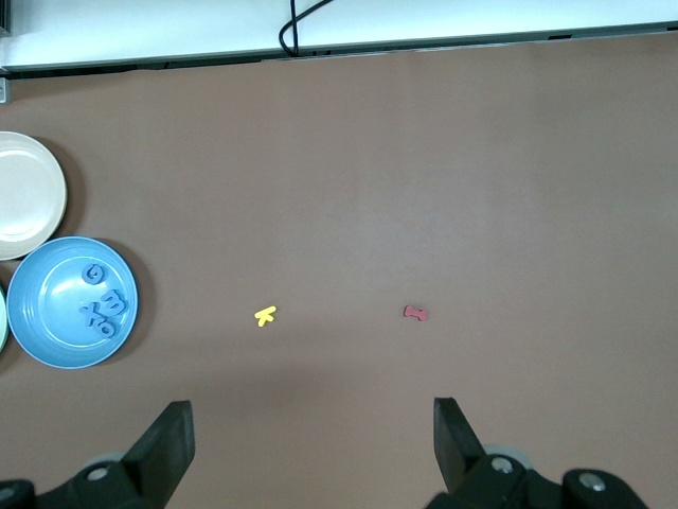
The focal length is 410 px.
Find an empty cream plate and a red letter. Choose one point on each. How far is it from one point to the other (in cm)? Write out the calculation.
Empty cream plate: at (21, 196), depth ≈ 63.9 cm
Red letter: at (415, 312), depth ≈ 62.1 cm
Gap in the image plane ≈ 64.1 cm
Depth gap = 63.9 − 62.1 = 1.8 cm
Distance = √(gap in the image plane² + depth gap²) = √(64.1² + 1.8²) = 64.1 cm
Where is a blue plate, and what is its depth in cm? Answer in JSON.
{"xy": [41, 319], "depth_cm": 62.8}
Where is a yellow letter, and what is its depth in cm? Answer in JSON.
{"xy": [266, 314], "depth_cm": 62.1}
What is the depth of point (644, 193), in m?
0.628
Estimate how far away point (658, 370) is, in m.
0.617
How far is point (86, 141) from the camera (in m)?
0.645
